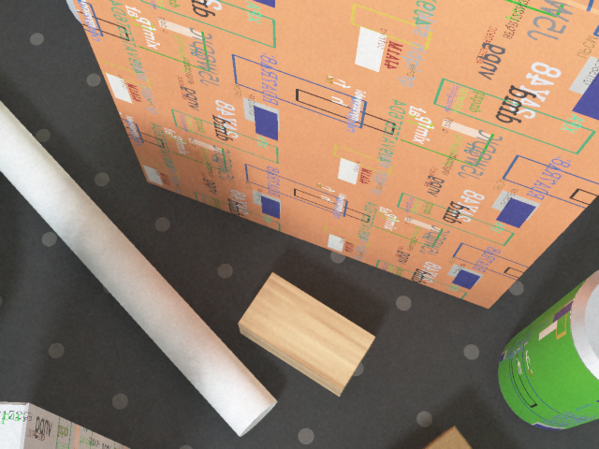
1. Camera-to-block @ (305, 334) range? In cm, please.
around 45.1 cm
2. distance camera the surface at (181, 224)
In cm, please.
around 49.5 cm
3. From this vantage point, how far off is the surface at (13, 184)? In cm, please.
around 48.5 cm
4. At what distance from the camera does the surface at (415, 290) appear? In cm, please.
around 48.5 cm
5. For this image, determine the depth of the surface at (51, 202). In cm, please.
around 47.1 cm
6. Range to the surface at (343, 350)? In cm, please.
around 44.9 cm
7. Where along the depth axis is the surface at (435, 231), counting from the camera? In cm, please.
around 40.4 cm
